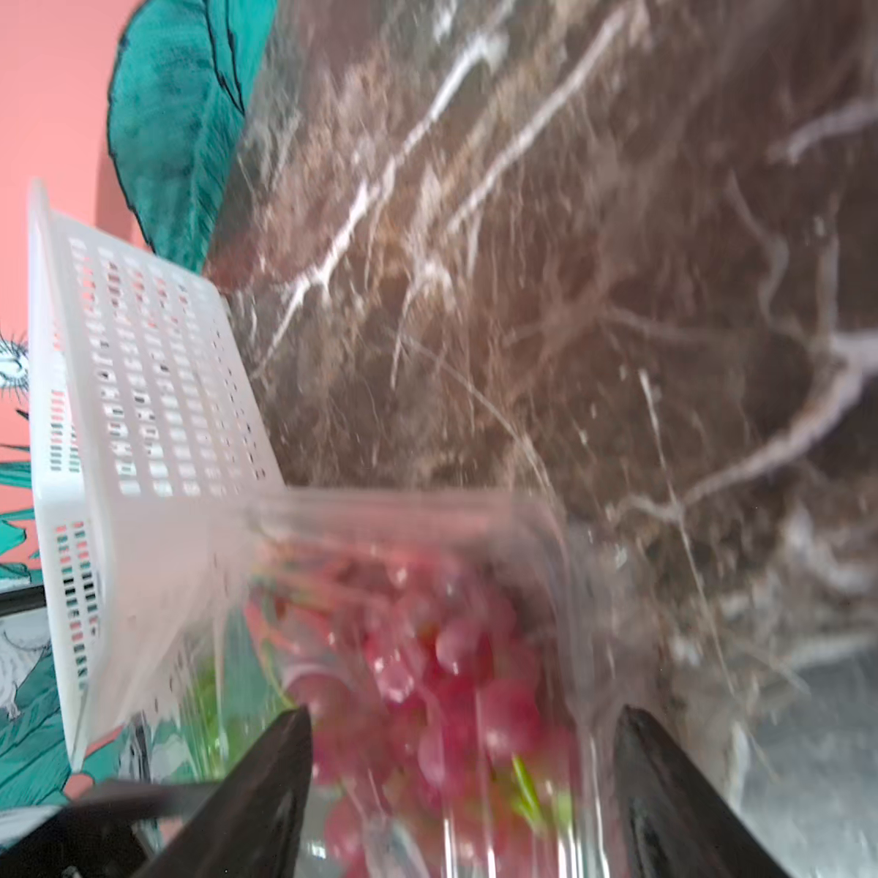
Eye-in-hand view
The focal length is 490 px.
**Question:** What distance separates the white basket near (134, 358) from the camera?
**Answer:** around 10.5 inches

**Question:** Up or down from the gripper's aim in the wrist cam: how far to the white basket near (134, 358)?
**Answer:** 0.4 inches up

**Question:** Right or left: which way to slide the gripper toward the white basket near (134, 358)?
**Answer:** left

